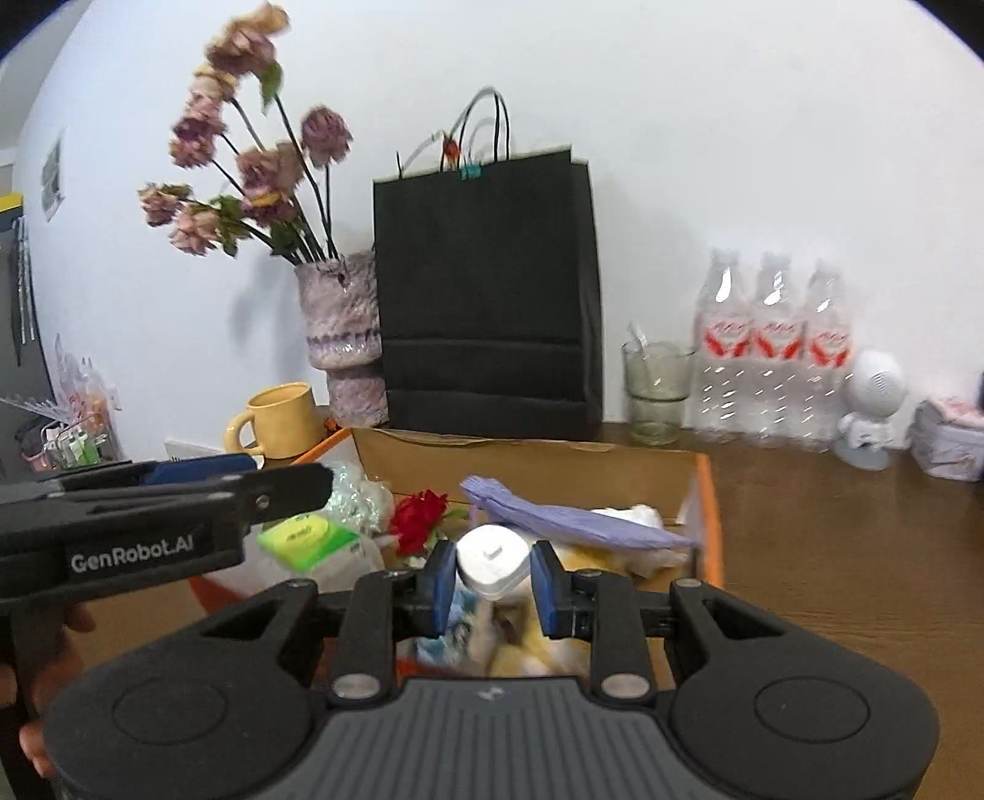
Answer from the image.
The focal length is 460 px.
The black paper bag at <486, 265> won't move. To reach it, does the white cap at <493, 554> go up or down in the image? up
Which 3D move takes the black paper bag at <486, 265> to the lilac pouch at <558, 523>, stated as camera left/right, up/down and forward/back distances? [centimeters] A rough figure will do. right by 5 centimetres, down by 23 centimetres, back by 20 centimetres
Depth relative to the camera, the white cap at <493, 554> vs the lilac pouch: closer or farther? closer
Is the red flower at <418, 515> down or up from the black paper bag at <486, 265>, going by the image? down
